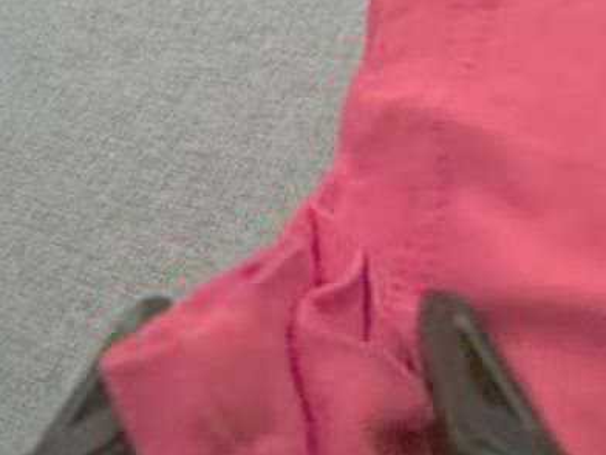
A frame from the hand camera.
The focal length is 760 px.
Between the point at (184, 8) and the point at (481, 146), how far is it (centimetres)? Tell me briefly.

distance from the point at (481, 146) to the point at (184, 8) is roughly 12.6cm

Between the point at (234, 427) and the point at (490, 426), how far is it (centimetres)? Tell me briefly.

distance from the point at (490, 426) to the point at (234, 427) is roughly 2.9cm

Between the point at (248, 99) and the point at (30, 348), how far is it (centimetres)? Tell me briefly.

distance from the point at (30, 348) to the point at (248, 99) is roughly 7.8cm

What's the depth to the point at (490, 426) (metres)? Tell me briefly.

The camera sees the point at (490, 426) at a depth of 0.082m.

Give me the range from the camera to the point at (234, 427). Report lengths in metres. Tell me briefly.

The distance between the lens and the point at (234, 427) is 0.089m.

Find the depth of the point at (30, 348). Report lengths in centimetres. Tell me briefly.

The distance between the lens and the point at (30, 348) is 16.2cm.

